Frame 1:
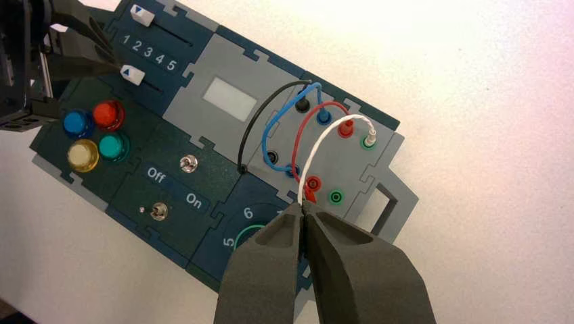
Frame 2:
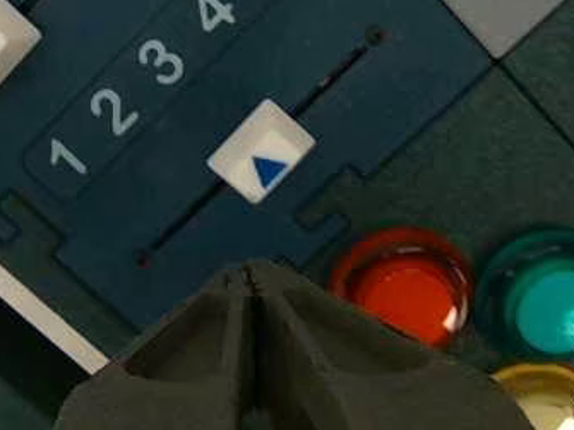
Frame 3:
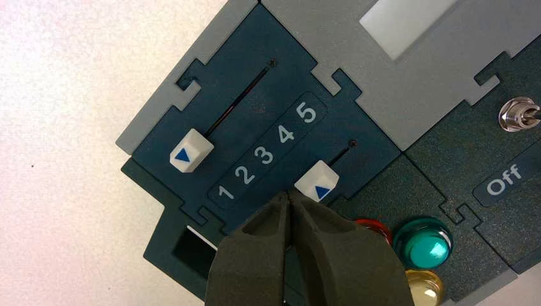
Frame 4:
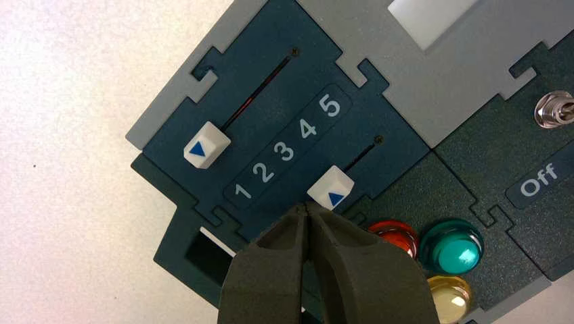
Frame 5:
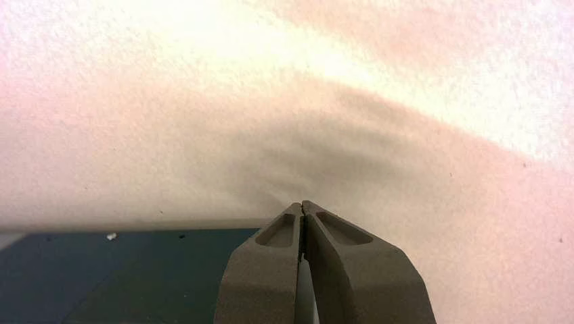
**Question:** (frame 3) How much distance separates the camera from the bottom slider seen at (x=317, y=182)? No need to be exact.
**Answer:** The depth of the bottom slider seen at (x=317, y=182) is 13 cm.

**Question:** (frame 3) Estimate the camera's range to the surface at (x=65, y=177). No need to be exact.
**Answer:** From the look of it, the surface at (x=65, y=177) is 24 cm from the camera.

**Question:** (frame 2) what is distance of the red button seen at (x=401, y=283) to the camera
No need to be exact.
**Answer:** The z-distance from the camera to the red button seen at (x=401, y=283) is 17 cm.

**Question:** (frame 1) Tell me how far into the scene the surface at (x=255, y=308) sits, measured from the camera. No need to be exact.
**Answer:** The distance from the camera to the surface at (x=255, y=308) is 7 cm.

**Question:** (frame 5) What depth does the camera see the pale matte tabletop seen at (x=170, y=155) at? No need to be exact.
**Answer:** The camera sees the pale matte tabletop seen at (x=170, y=155) at a depth of 18 cm.

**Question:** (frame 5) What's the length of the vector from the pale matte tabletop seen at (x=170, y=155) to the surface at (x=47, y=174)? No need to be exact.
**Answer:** The 3D distance between the pale matte tabletop seen at (x=170, y=155) and the surface at (x=47, y=174) comes to 9 cm.

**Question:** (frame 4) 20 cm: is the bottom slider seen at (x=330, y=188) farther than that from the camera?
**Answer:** no

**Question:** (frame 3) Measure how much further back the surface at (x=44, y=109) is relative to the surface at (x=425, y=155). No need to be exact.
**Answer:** The surface at (x=44, y=109) is farther from the camera than the surface at (x=425, y=155) by 8 cm.

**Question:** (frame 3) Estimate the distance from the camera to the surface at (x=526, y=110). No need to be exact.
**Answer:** The depth of the surface at (x=526, y=110) is 13 cm.

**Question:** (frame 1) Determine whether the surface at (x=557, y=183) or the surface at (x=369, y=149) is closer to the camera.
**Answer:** Looking at the surface at (x=557, y=183) and the surface at (x=369, y=149), the camera sits closer to the surface at (x=369, y=149).

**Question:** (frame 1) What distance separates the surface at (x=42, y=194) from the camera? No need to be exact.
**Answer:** The camera is separated from the surface at (x=42, y=194) by 39 cm.

